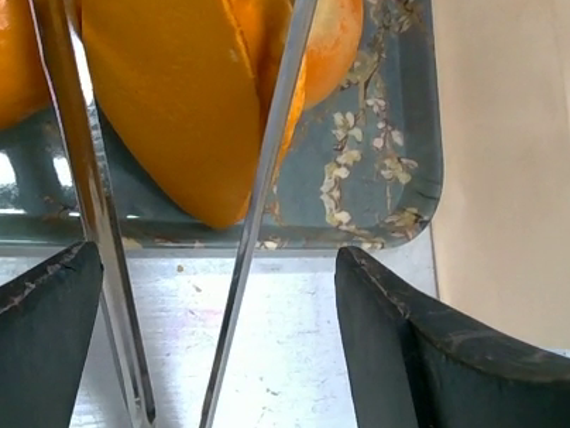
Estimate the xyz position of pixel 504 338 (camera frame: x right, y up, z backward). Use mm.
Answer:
(34, -19, -91)

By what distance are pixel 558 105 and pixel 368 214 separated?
0.096 m

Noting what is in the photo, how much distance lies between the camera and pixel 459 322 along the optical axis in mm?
95

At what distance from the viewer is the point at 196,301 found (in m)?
0.228

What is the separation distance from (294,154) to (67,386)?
0.160 meters

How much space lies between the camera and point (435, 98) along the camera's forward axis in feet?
0.970

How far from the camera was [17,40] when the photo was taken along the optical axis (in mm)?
148

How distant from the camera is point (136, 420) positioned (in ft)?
0.638

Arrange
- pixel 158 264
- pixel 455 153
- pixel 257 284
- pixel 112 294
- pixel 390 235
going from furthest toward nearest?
pixel 455 153 → pixel 390 235 → pixel 257 284 → pixel 158 264 → pixel 112 294

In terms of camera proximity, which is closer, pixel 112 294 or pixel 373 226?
pixel 112 294

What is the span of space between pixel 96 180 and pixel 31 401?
74mm

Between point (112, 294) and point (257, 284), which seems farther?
point (257, 284)

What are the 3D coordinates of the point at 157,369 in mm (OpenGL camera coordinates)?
(-50, -61, -216)

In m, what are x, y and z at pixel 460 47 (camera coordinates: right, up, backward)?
(0.090, 0.086, -0.291)

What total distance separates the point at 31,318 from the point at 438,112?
0.795 feet

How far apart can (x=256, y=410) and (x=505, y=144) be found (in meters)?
0.169

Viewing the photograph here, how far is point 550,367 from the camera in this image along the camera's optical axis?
71mm

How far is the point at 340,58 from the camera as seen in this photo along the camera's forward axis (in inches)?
9.07

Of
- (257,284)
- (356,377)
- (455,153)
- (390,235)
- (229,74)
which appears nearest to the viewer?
(356,377)

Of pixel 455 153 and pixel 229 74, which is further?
pixel 455 153

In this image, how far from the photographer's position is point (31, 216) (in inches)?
7.56

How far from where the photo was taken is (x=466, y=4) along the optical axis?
28.8 cm
